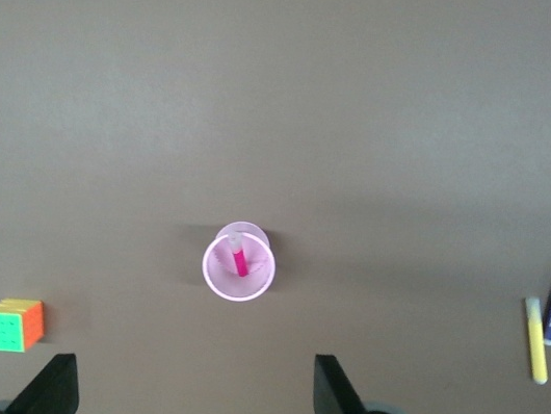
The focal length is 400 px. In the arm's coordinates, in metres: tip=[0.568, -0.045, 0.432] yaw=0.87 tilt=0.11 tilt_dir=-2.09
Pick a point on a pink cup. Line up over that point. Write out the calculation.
Pink cup: pixel (225, 281)
Where the gripper would land: (242, 248)
Error right in the image ≈ -0.026 m
Error up in the image ≈ -0.052 m
Image right, in the arm's axes = (cos(yaw), sin(yaw)) = (cos(0.87), sin(0.87)) = (0.645, 0.764)
Image up, in the arm's axes = (-sin(yaw), cos(yaw)) = (-0.764, 0.645)
Move = error right · image right + error up · image up = -0.026 · (0.645, 0.764) + (-0.052) · (-0.764, 0.645) = (0.023, -0.053) m
New position = tip + move = (0.568, -0.045) + (0.023, -0.053) = (0.591, -0.098) m
Length of the move = √(0.023² + (-0.053)²) = 0.058 m
Already lined up (within 0.02 m)? 0.058 ≥ 0.02, so no
